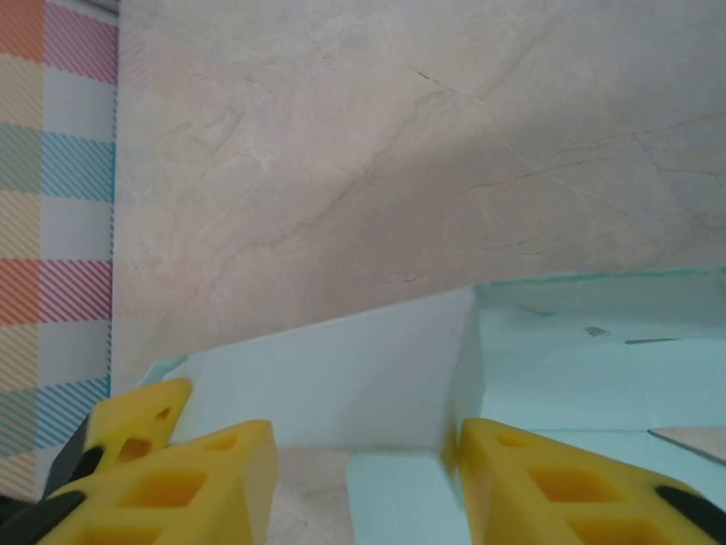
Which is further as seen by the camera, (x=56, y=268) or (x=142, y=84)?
(x=56, y=268)

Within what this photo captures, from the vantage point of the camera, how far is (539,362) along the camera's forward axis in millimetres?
196

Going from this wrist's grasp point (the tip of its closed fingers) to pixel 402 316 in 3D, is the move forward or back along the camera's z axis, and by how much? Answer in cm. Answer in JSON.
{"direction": "forward", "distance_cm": 3.2}

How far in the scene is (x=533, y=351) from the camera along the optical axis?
0.645ft

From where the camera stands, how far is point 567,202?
19.5 cm

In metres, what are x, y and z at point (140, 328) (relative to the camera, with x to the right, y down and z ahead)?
(-0.264, 0.066, 0.538)

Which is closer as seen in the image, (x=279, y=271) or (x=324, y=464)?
(x=324, y=464)

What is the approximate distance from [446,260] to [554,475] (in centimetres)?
17.4

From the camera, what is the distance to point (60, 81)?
1.993ft

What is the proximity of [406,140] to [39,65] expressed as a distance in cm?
59.7

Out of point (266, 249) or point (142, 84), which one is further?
point (142, 84)

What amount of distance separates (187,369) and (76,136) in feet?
1.95

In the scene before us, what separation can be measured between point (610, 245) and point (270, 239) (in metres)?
0.24

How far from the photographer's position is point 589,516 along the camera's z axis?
0.06m

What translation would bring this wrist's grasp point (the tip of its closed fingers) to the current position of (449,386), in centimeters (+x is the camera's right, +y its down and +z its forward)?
(1.9, -1.0, 0.6)

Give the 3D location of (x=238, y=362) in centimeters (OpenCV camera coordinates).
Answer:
(-4.3, 3.2, 16.0)

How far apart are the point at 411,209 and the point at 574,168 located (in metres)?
0.09

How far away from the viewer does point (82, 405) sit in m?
0.64

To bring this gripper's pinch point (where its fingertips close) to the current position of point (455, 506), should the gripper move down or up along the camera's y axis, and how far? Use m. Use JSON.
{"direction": "down", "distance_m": 0.087}

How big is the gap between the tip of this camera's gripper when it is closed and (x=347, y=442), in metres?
0.01

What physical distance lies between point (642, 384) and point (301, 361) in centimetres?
13.5

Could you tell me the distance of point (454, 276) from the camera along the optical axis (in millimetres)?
235

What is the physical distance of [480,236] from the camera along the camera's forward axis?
0.22 m

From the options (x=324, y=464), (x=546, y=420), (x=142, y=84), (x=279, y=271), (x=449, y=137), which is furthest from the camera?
(x=142, y=84)

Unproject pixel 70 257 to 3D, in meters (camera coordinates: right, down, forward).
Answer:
(-0.405, -0.024, 0.623)

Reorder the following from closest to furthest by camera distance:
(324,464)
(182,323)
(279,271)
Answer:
(324,464)
(279,271)
(182,323)

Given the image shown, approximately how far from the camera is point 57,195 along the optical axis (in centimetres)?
61.0
